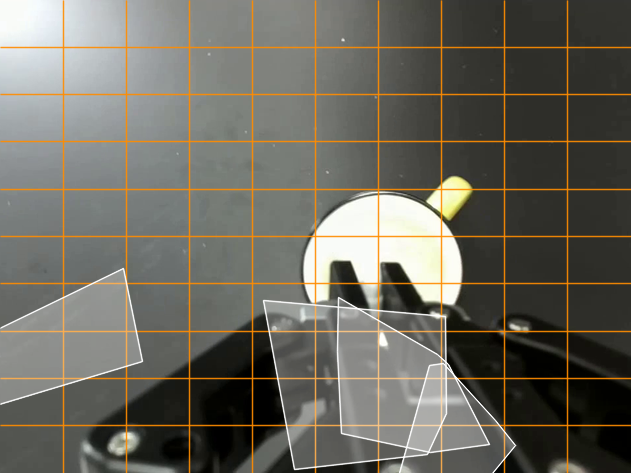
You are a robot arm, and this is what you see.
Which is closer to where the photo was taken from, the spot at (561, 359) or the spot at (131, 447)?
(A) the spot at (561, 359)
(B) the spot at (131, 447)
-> (B)
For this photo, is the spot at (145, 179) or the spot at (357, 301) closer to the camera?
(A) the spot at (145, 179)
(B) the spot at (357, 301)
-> (B)
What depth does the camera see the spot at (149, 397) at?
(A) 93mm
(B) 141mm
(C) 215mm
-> (A)
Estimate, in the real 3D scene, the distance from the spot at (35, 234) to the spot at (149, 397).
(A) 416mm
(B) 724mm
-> (A)
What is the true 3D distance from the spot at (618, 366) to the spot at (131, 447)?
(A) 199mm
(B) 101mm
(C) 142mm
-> (B)
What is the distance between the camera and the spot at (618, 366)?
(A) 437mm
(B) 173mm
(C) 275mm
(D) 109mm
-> (D)
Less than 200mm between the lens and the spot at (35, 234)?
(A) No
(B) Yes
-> (A)
